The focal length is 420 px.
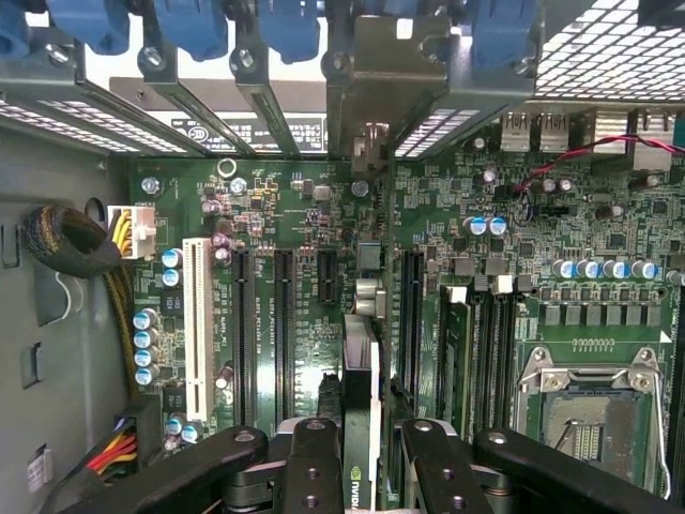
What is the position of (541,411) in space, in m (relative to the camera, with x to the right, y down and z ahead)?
(0.103, 0.077, 0.215)

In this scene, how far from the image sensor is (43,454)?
0.15m

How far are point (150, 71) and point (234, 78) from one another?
1.8 cm

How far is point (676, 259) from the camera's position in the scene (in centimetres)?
20.9

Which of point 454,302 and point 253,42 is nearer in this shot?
point 253,42

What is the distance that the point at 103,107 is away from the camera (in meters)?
0.11

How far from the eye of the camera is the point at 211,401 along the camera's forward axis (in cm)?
20.3

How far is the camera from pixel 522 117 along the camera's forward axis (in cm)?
18.5

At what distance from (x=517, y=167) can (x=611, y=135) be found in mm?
40

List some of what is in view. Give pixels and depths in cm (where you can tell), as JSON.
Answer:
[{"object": "open square processor socket", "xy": [583, 412], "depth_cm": 21.5}, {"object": "gpu", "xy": [362, 376]}, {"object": "green motherboard", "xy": [310, 214], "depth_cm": 20.4}]

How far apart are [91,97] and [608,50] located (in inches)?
5.50

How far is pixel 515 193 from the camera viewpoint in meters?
0.19

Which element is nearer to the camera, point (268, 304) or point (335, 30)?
point (335, 30)

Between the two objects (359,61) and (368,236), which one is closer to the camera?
(359,61)

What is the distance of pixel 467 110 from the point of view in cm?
11.0

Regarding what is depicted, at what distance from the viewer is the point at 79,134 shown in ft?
0.48

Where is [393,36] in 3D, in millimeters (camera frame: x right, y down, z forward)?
(11, -49, 92)

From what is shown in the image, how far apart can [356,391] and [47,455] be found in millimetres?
123
